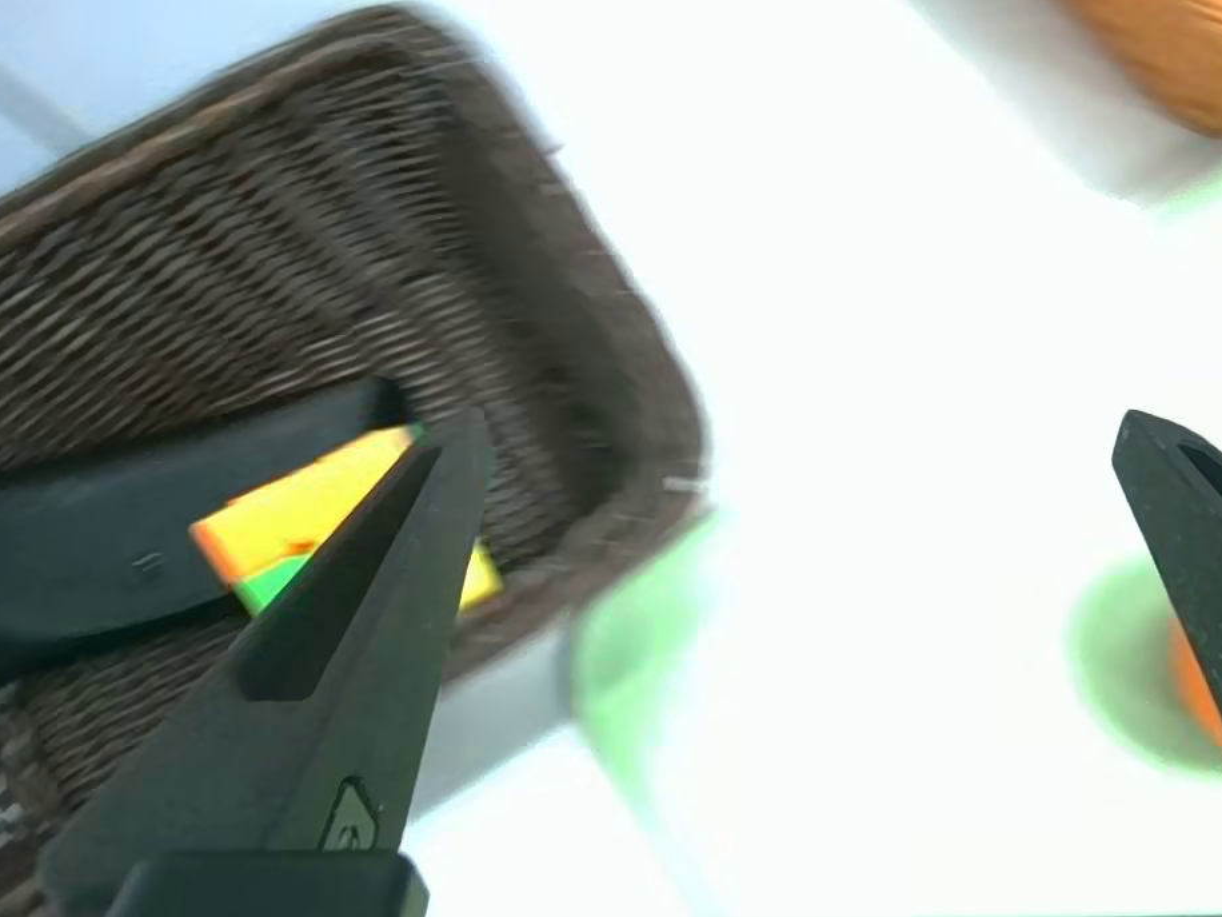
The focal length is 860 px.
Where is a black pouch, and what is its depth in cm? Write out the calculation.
Pixel: (88, 538)
Edges: (137, 444), (183, 625)
Size in the image = √((183 - 137)² + (625 - 444)²) = 187 px
Actual size ≈ 6.3 cm
Depth = focal length · actual size / size in the image = 860 · 6.3 / 187 = 29.0 cm
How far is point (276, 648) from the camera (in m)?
0.079
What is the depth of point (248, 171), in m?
0.276
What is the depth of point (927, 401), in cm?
32.7
